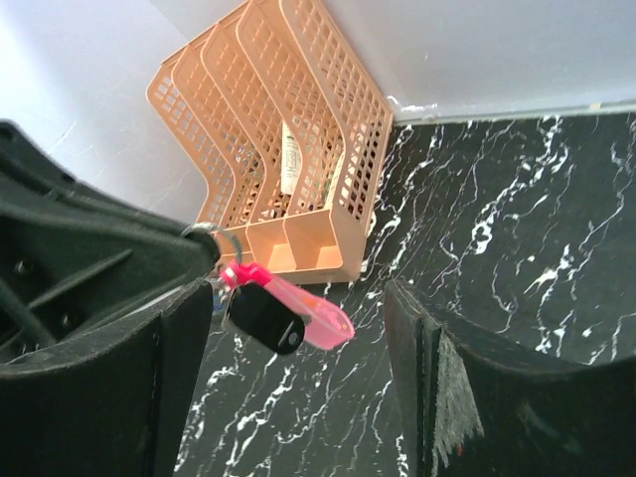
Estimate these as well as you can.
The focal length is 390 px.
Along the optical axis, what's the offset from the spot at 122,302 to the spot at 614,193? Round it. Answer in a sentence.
The extra depth of the spot at 614,193 over the spot at 122,302 is 8 in.

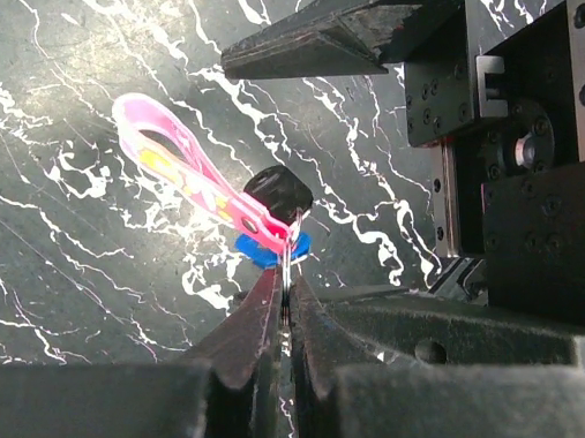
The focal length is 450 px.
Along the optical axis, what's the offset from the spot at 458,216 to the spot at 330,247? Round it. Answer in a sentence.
The extra depth of the spot at 330,247 over the spot at 458,216 is 10 in.

